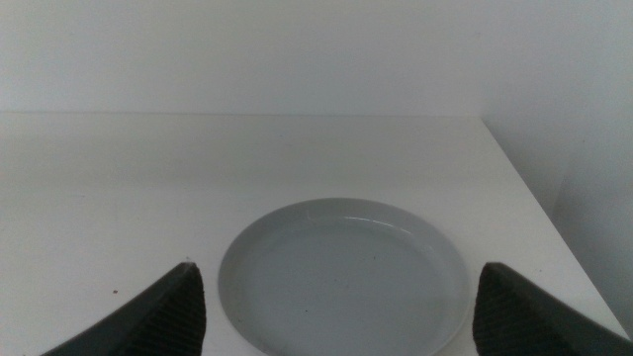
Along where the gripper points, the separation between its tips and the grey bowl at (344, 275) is 0.206 metres.
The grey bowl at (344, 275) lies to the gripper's right.
